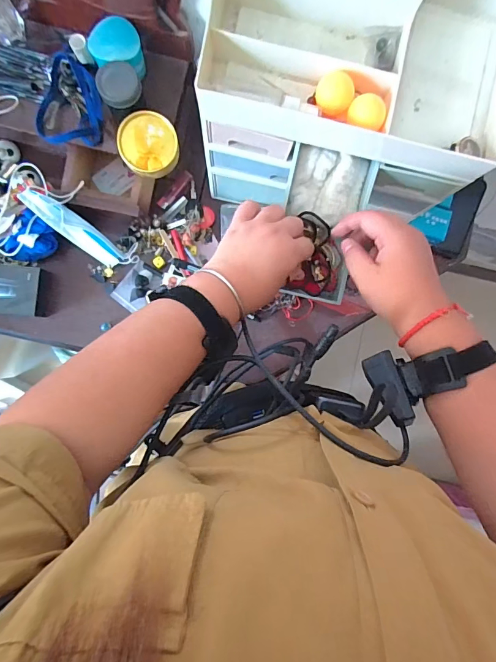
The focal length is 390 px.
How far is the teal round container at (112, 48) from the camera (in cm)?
54.9
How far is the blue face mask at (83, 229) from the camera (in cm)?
62.2
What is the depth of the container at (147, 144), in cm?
56.3
